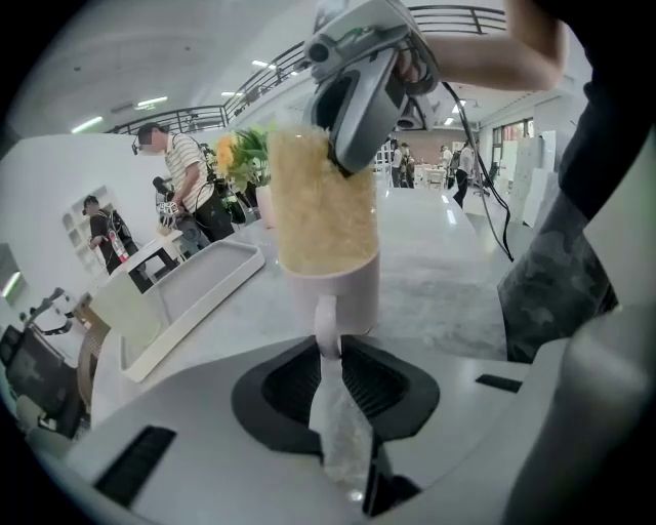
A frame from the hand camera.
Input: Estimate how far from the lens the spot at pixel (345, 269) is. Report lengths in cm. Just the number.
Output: 10.1
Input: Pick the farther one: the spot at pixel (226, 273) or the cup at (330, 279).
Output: spot at pixel (226, 273)
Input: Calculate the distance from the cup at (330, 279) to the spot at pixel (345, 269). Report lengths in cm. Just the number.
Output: 1.2
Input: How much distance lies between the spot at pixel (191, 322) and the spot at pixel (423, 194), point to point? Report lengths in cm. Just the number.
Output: 80.9
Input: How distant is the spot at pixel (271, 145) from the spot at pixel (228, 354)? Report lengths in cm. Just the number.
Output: 20.7
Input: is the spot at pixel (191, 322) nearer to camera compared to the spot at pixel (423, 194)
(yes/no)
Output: Yes.
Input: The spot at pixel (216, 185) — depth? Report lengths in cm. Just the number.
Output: 110.0
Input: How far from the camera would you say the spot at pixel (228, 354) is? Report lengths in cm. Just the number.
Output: 14.5
